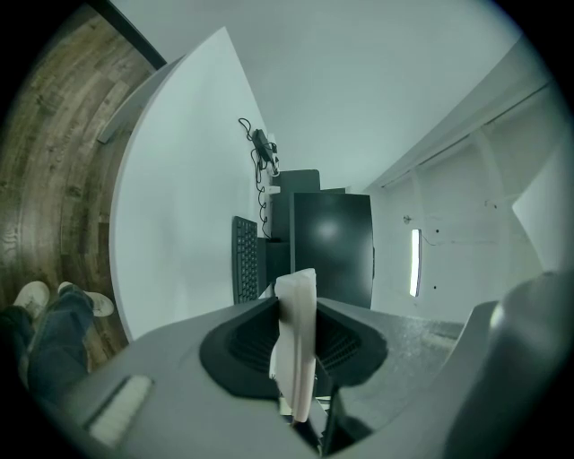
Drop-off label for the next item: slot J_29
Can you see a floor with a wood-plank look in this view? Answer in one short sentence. Yes, there is a wood-plank floor in view.
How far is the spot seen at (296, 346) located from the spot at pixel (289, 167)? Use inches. 81.3 inches
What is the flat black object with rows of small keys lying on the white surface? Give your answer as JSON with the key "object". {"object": "keyboard"}
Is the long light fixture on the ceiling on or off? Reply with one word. On
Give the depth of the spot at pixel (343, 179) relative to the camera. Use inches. 93.5 inches
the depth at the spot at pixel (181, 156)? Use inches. 5.7 inches
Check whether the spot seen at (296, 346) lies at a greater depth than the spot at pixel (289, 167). no
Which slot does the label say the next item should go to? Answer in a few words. Slot J_29
